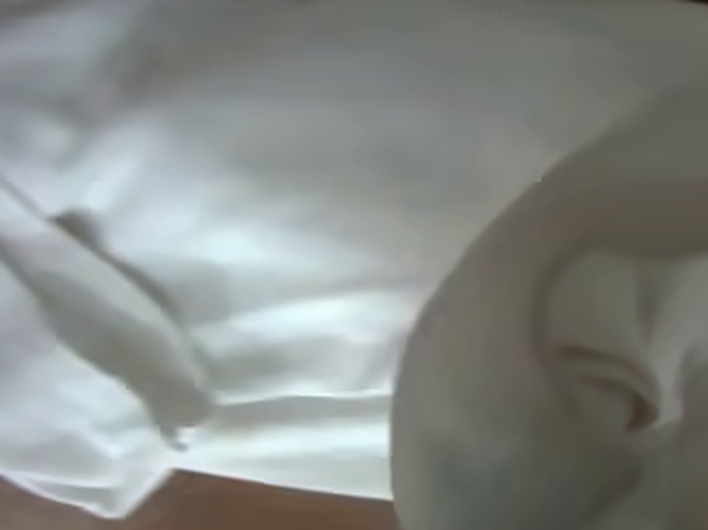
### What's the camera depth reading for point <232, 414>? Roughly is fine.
approximately 20 cm

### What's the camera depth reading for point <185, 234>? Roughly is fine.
approximately 17 cm

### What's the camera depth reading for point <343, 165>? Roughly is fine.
approximately 16 cm

